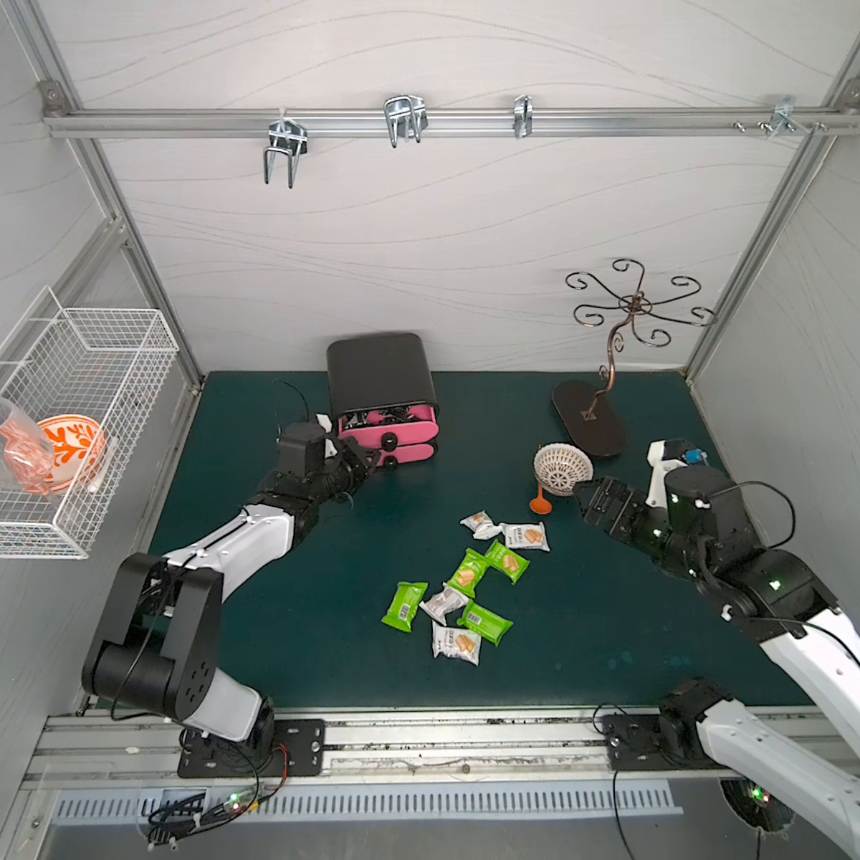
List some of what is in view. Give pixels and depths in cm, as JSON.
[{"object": "orange patterned bowl", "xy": [78, 443], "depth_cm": 68.8}, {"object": "green cookie packet", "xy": [466, 577], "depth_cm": 90.7}, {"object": "white wire basket", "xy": [67, 400], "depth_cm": 76.3}, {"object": "black metal jewelry stand", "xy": [599, 434], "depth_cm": 111.0}]
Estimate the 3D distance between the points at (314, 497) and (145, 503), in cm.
53.3
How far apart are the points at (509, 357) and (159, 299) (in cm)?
76.9
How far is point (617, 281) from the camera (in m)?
0.951
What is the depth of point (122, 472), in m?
0.685
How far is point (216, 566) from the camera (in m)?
0.500
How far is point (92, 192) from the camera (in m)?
0.902
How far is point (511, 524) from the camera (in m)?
0.978
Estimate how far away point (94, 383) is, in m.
0.788
